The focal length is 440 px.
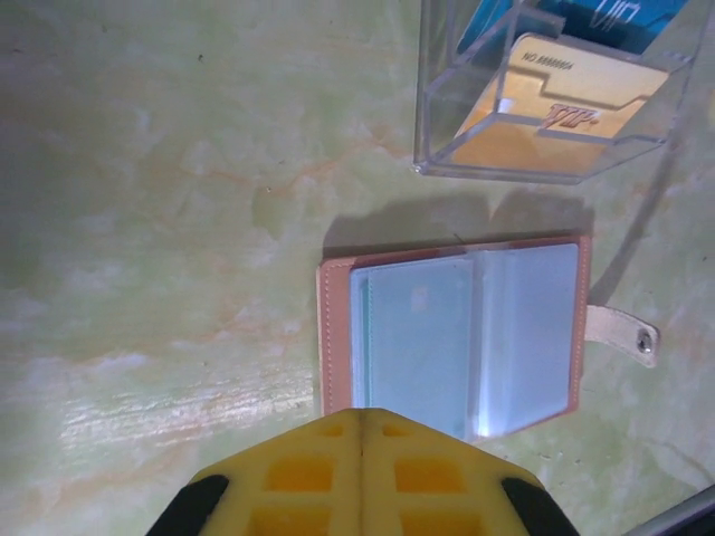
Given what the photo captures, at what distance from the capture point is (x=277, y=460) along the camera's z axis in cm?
7.1

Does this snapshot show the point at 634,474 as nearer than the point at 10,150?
No

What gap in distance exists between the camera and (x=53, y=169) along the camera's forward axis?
5.30 inches

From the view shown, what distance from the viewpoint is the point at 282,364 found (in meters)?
0.178

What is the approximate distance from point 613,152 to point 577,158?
0.048 metres

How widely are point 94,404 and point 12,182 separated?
77 mm

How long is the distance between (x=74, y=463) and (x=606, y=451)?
0.303 metres

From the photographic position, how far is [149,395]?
0.517 feet

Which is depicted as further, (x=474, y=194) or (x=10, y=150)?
(x=474, y=194)

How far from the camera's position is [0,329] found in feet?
0.443

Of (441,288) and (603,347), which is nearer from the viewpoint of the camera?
(441,288)

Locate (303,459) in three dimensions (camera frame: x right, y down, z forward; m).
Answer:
(-0.009, 0.031, 0.071)

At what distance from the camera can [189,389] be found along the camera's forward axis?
6.43 inches

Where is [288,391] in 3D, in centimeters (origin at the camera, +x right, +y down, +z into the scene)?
(-2.8, 5.1, 18.1)

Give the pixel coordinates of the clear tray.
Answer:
(439, 111)

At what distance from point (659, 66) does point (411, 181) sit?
0.363 feet

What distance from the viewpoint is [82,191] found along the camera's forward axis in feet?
0.456

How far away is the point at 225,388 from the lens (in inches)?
6.66
